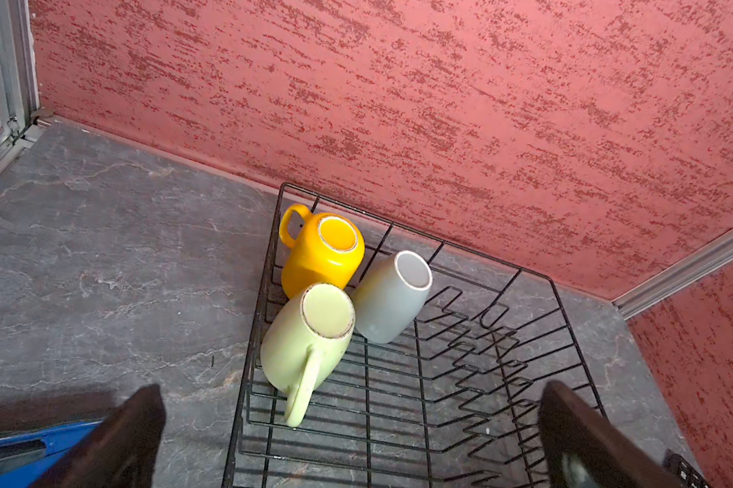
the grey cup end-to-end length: 0.120 m
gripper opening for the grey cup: 0.074 m
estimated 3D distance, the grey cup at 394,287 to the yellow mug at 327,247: 0.091 m
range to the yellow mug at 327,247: 0.426 m
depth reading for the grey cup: 0.442 m
